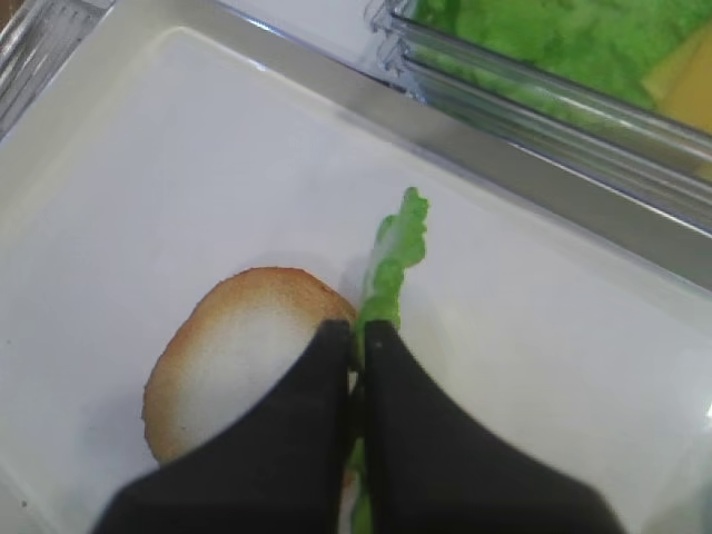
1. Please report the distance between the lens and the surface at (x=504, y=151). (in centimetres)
It's about 21.5cm away.
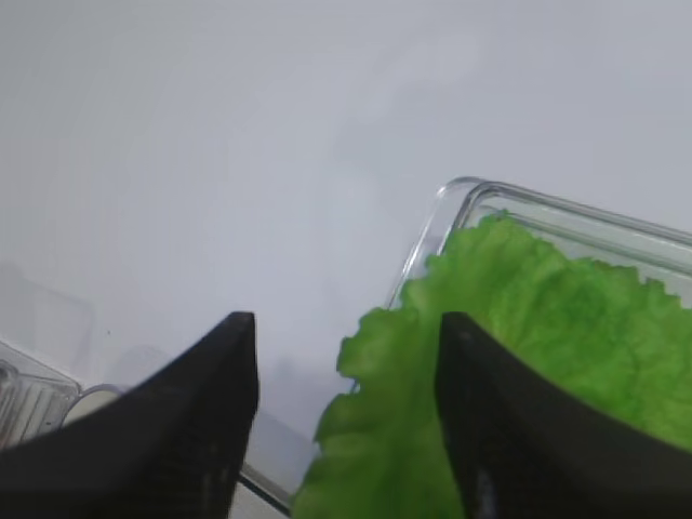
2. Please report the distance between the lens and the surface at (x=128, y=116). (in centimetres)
It's about 37.6cm away.
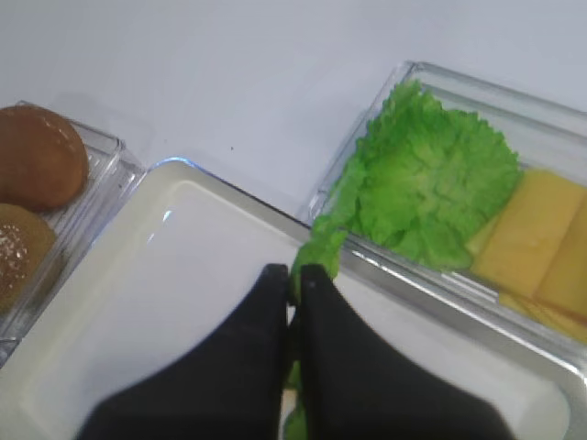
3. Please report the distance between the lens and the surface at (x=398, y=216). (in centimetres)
It's about 30.0cm away.
